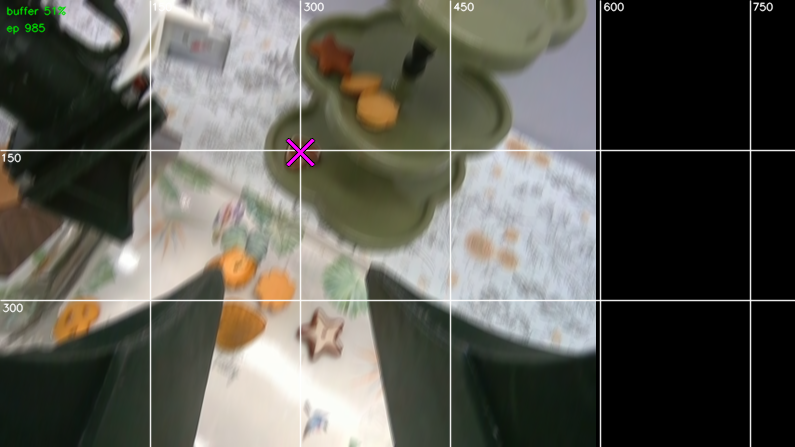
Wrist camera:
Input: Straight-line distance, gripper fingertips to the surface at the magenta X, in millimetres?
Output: The surface at the magenta X is located 364 millimeters from the end effector's fingertips.
